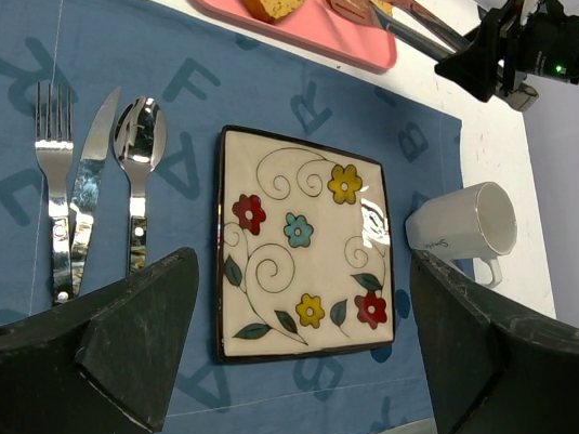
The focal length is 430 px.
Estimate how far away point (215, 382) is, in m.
0.354
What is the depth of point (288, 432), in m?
0.385
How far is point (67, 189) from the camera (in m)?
0.316
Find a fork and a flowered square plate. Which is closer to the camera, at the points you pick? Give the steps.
Fork: pixel (53, 185), depth ≈ 30.9 cm
Flowered square plate: pixel (302, 245), depth ≈ 42.9 cm
Comparison: 30.9 < 42.9
Closer: fork
